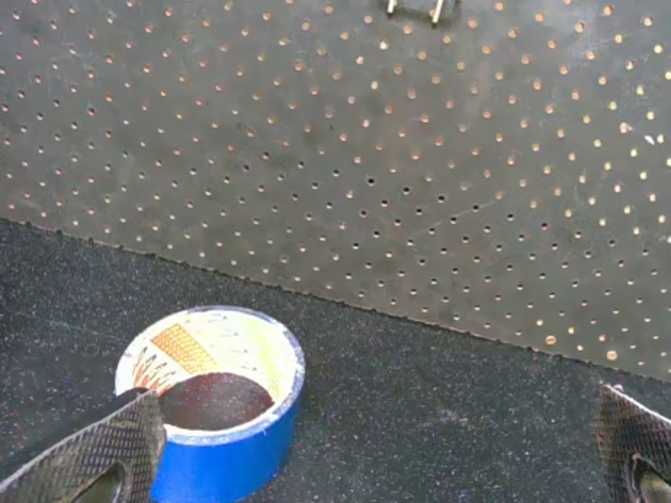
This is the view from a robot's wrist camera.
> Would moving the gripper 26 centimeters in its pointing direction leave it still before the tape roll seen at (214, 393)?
no
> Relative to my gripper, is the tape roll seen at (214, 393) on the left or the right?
Hmm, left.
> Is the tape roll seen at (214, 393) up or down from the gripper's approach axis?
Move the gripper down.
